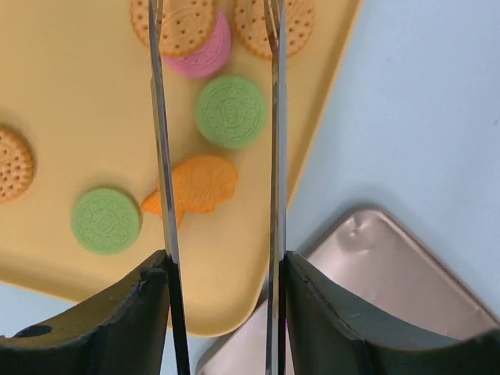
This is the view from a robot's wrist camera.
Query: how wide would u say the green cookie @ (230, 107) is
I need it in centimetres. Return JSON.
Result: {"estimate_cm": 4}
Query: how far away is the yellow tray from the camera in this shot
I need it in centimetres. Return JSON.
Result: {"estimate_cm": 23}
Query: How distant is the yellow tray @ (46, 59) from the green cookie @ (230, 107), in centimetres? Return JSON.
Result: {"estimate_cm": 12}
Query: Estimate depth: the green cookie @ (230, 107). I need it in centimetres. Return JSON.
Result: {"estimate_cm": 24}
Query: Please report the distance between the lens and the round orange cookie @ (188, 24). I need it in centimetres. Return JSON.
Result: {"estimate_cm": 22}
